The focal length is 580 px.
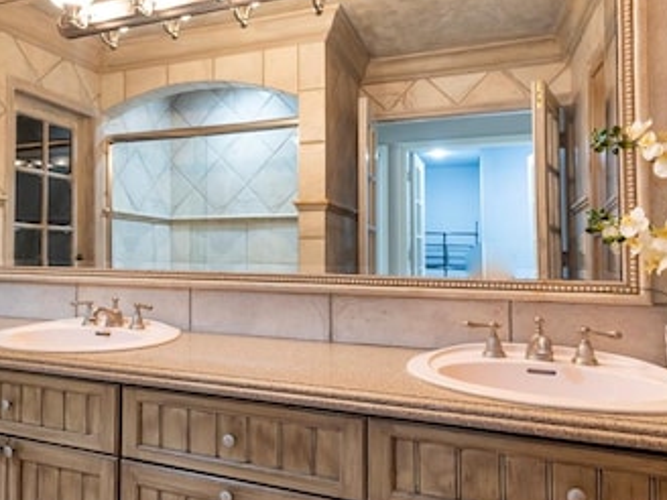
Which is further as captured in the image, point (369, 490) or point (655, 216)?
point (655, 216)

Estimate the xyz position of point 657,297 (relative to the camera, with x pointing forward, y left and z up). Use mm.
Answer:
(1604, -797, -127)

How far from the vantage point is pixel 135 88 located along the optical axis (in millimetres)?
2095

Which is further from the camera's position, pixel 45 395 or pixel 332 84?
pixel 332 84

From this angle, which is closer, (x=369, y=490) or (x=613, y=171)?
(x=369, y=490)

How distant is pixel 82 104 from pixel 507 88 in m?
1.52

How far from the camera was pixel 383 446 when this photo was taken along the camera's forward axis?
118cm

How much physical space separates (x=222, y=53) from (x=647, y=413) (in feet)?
5.31

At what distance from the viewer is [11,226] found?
7.33 ft

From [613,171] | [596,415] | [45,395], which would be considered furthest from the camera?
[613,171]

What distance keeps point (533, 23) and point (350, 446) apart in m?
1.28

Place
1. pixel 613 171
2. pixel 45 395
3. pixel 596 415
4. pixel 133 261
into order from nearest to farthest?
pixel 596 415 → pixel 45 395 → pixel 613 171 → pixel 133 261

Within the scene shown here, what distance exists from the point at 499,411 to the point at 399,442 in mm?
206

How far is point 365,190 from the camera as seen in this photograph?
1.83 meters

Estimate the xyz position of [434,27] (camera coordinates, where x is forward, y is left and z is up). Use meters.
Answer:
(1.81, -0.28, 0.65)

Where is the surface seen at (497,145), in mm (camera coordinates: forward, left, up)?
(1737, -441, 289)

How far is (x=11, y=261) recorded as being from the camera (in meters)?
2.22

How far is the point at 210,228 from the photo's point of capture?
1.97m

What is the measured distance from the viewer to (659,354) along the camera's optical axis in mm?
1616

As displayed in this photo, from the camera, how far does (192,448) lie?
130 centimetres

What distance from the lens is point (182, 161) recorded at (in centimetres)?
203

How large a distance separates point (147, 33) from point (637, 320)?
181 cm

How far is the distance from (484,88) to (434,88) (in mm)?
140
